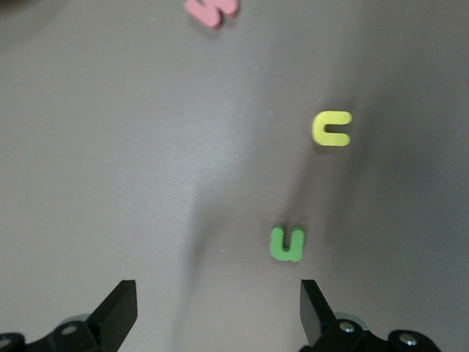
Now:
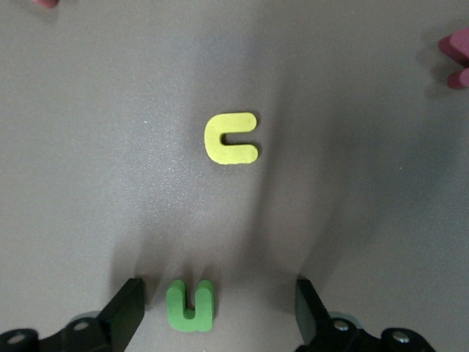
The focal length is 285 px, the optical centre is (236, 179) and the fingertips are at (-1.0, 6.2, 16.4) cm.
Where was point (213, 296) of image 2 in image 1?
[304, 237]
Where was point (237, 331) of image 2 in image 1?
[318, 264]
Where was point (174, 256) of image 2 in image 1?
[277, 207]
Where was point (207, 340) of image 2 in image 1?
[294, 269]
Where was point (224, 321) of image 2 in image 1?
[309, 256]
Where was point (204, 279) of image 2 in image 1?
[298, 225]
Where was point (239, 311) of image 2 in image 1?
[321, 250]
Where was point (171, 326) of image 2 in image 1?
[272, 255]
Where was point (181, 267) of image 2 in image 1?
[281, 216]
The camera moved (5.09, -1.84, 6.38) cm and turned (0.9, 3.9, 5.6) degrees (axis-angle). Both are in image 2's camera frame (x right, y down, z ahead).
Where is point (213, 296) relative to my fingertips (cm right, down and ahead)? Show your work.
Same point in image 1: (304, 237)
Lens distortion: small
Without the rotation = (304, 237) rotated by (-0.9, -3.9, -5.6) degrees = (289, 235)
Disparity in x = 289 − 213 = 76 px
Pixels from centre = 289 − 236 = 53 px
Depth = (focal length × move right − pixels from centre × move ahead) ÷ disparity = (285 × 5.09 − 53 × 6.38) ÷ 76 = (1450.65 − 338.14) ÷ 76 = 1112.51 ÷ 76 = 14.6 cm
Right of the camera = (x − centre x) × depth ÷ focal length = (213 − 236) × 14.6 ÷ 285 = -1.2 cm
Down from the camera = (y − centre y) × depth ÷ focal length = (296 − 179) × 14.6 ÷ 285 = 6.0 cm
Offset = (right, down, depth) − fingertips = (-1.2, 6.0, 14.6) − (-1.0, 6.2, 16.4) = (-0.2, -0.2, -1.8) cm
Between the fingers? yes
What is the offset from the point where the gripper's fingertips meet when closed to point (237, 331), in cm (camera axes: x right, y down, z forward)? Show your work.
Same point in image 1: (318, 264)
Lens distortion: small
Without the rotation = (318, 264) rotated by (-0.9, -3.9, -5.6) degrees = (306, 260)
Disparity in y = 260 − 331 = -71 px
Pixels from centre = 260 − 179 = 81 px
Depth = (focal length × move down − pixels from centre × move ahead) ÷ disparity = (285 × (-1.84) − 81 × 6.38) ÷ (-71) = (-524.4 − 516.78) ÷ (-71) = -1041.18 ÷ (-71) = 14.7 cm
Right of the camera = (x − centre x) × depth ÷ focal length = (237 − 236) × 14.7 ÷ 285 = 0.1 cm
Down from the camera = (y − centre y) × depth ÷ focal length = (331 − 179) × 14.7 ÷ 285 = 7.8 cm
Offset = (right, down, depth) − fingertips = (0.1, 7.8, 14.7) − (-1.0, 6.2, 16.4) = (1.1, 1.6, -1.7) cm
Between the fingers? maybe
